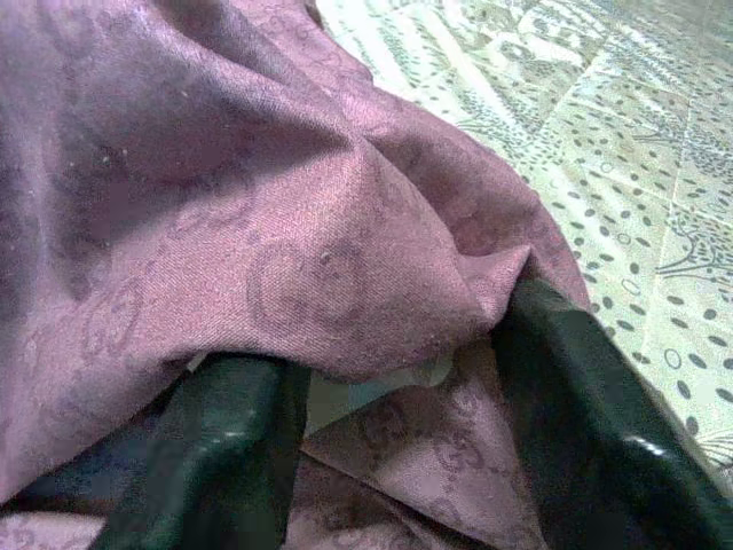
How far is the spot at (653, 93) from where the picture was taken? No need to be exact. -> 43 cm
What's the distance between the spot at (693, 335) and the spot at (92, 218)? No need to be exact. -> 25 cm
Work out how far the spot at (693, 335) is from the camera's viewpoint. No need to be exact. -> 23 cm
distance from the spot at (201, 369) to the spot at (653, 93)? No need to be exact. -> 50 cm
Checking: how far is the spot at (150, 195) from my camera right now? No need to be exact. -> 9 cm
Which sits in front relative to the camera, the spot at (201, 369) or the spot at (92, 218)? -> The spot at (201, 369)
